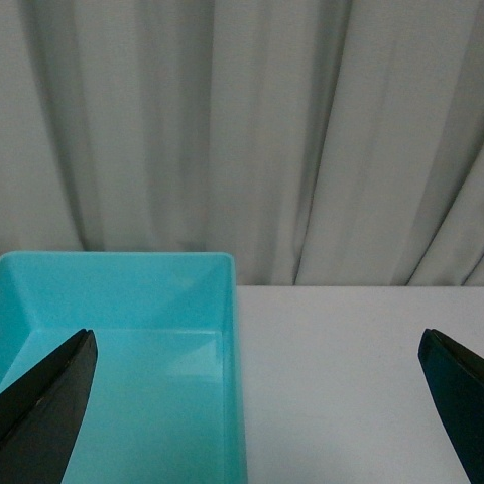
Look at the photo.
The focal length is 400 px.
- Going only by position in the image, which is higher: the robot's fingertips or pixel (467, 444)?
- In the image, the robot's fingertips appear higher than pixel (467, 444).
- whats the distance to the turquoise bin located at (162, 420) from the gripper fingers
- The gap is 11.8in.
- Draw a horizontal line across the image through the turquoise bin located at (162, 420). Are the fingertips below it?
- No.
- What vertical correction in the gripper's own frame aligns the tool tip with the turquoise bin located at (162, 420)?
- Go 9.8in down.
